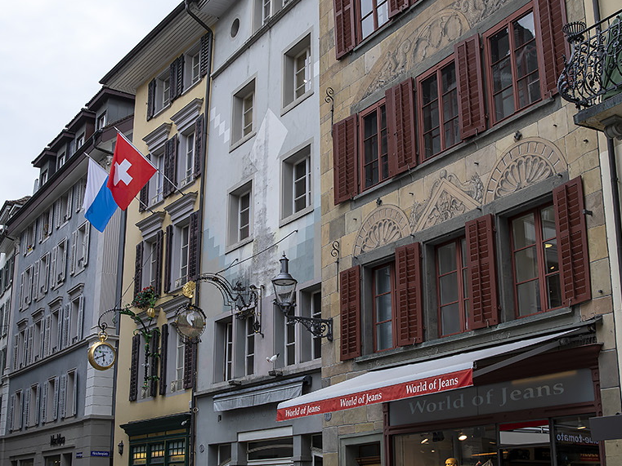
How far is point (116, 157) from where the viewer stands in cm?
2215

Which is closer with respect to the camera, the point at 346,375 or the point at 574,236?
the point at 574,236

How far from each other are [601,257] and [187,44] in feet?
61.6

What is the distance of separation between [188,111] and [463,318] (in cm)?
1481

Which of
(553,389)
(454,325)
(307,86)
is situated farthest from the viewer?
(307,86)

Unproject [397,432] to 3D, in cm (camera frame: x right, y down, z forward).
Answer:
(141, 327, 1377)

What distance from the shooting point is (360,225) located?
15.6m

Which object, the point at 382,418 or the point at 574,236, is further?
the point at 382,418

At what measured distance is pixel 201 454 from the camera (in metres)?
21.8

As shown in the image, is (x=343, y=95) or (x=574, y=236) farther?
(x=343, y=95)

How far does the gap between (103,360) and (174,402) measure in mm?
3375

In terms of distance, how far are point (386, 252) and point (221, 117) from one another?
34.5 ft

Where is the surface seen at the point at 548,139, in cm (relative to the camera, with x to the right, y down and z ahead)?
(330, -129, 1179)

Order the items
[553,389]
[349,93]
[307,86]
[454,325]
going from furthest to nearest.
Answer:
[307,86] > [349,93] > [454,325] > [553,389]

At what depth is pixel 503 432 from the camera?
11.8 meters

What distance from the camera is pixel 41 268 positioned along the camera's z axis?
127 ft

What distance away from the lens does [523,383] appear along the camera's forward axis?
11.5m

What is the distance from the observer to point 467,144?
522 inches

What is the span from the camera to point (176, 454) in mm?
23138

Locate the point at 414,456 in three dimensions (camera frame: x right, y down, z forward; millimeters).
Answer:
(1670, 3606, 13591)

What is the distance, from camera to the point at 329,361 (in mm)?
15827

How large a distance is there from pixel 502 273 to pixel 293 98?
32.9ft

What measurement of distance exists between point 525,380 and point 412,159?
14.9 ft
